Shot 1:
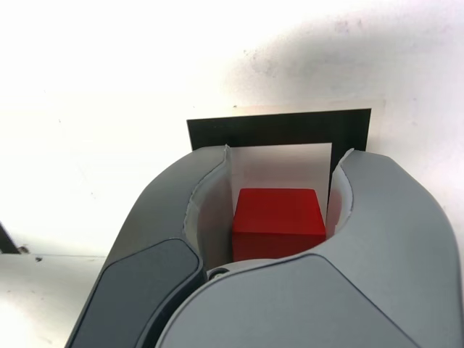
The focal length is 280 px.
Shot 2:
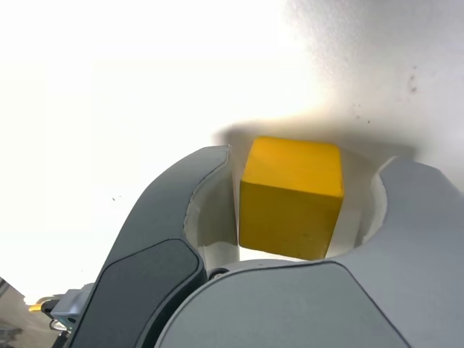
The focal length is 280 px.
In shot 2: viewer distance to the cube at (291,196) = 11.0 cm
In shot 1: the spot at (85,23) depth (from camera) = 14.0 cm
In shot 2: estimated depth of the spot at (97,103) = 15.7 cm
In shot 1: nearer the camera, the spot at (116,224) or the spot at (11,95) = the spot at (11,95)
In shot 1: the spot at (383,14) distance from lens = 12.1 cm
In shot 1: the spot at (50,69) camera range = 15.4 cm
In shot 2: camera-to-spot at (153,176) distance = 17.9 cm
